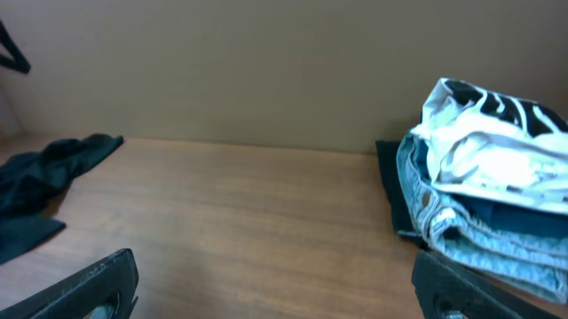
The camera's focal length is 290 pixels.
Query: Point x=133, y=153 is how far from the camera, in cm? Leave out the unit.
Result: 69.0
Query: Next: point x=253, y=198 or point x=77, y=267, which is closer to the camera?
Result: point x=77, y=267
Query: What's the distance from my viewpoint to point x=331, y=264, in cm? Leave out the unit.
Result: 36.2
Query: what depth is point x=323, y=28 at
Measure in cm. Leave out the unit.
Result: 50.6
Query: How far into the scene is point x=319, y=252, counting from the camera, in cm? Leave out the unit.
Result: 38.2
